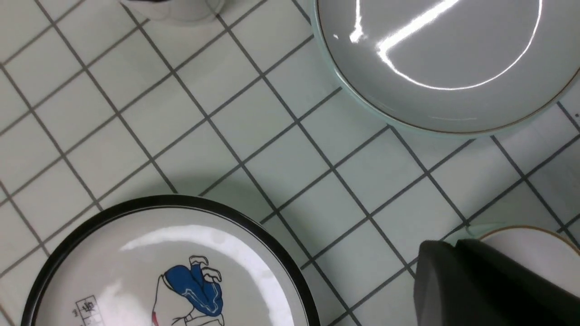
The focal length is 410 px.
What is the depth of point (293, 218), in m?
0.272
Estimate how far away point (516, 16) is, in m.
0.267
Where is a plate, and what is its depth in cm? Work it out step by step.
Pixel: (170, 261)
Edge pixels: (47, 260), (292, 260)
Size in the image = 292 - 47 = 245 px
Physical size ≈ 15.2 cm
Depth = focal length * physical size / size in the image = 410 * 15.2 / 245 = 25.4 cm
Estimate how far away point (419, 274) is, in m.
0.116
